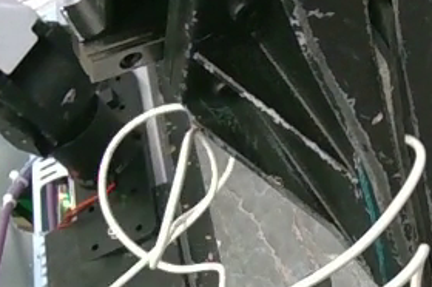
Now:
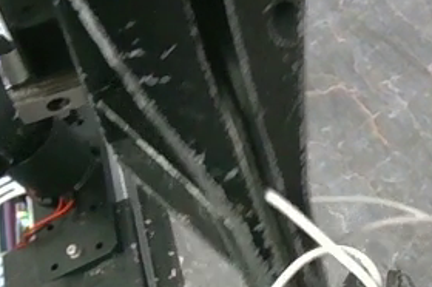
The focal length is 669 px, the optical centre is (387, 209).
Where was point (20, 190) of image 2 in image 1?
[63, 172]
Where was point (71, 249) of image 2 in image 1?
[112, 230]
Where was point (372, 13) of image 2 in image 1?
hidden
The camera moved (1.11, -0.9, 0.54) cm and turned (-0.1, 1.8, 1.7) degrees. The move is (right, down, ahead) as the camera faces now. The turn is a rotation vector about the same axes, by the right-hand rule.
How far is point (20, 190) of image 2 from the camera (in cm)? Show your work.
In image 1: (63, 172)
Lens distortion: small
Corrected for the turn = (63, 172) rotated by (0.1, -1.8, -1.7) degrees = (36, 180)
Parallax in x = 36 - 20 = 16 px
Pixels from centre = 36 - 387 = -351 px
Depth = (focal length * move right - pixels from centre * move ahead) / parallax = (669 * 1.11 - (-351) * 0.54) / 16 = (742.59 - (-189.54)) / 16 = 932.13 / 16 = 58.3 cm
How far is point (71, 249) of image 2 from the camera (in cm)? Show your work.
In image 1: (112, 230)
Lens distortion: small
Corrected for the turn = (112, 230) rotated by (0.1, -1.8, -1.7) degrees = (88, 238)
Parallax in x = 88 - 71 = 17 px
Pixels from centre = 88 - 387 = -299 px
Depth = (focal length * move right - pixels from centre * move ahead) / parallax = (669 * 1.11 - (-299) * 0.54) / 17 = (742.59 - (-161.46)) / 17 = 904.05 / 17 = 53.2 cm
